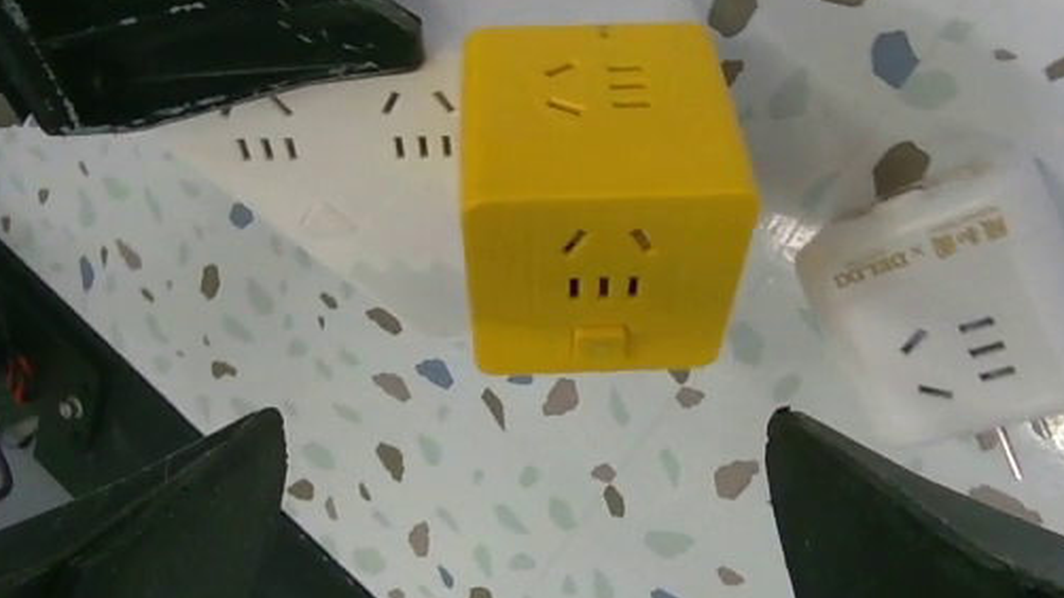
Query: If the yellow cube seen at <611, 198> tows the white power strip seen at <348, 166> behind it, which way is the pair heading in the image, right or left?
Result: right
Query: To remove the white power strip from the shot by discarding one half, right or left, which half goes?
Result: left
